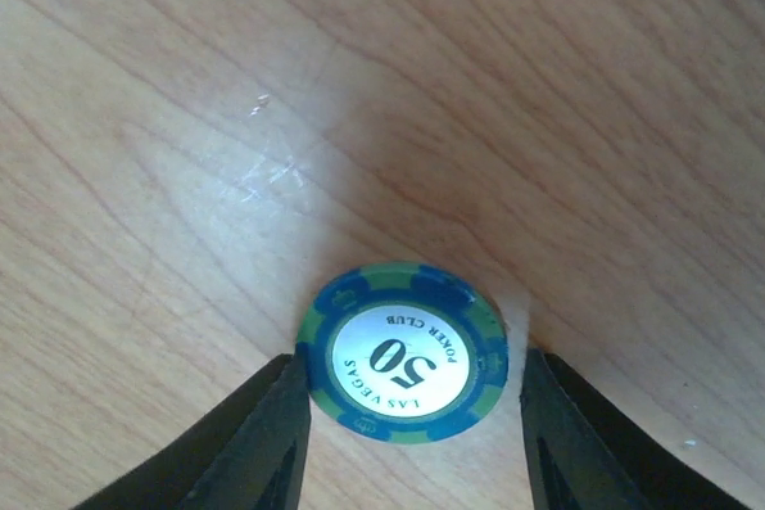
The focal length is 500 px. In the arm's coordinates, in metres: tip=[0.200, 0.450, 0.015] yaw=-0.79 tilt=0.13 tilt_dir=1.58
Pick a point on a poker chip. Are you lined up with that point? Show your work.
Poker chip: at (403, 346)
Where the gripper would land: (416, 379)
Error right in the picture ~ -0.003 m
Error up in the picture ~ 0.008 m
Picture right, in the arm's axes = (cos(yaw), sin(yaw)) = (cos(-0.79), sin(-0.79)) = (0.704, -0.710)
Picture up, in the arm's axes = (-sin(yaw), cos(yaw)) = (0.710, 0.704)
Move = error right * picture right + error up * picture up = -0.003 * (0.704, -0.710) + 0.008 * (0.710, 0.704) = (0.004, 0.008) m
New position = tip + move = (0.200, 0.450) + (0.004, 0.008) = (0.204, 0.458) m
Length of the move = sqrt(0.004**2 + 0.008**2) = 0.009 m
Lined up (within 0.02 m)? 0.009 < 0.02, so yes
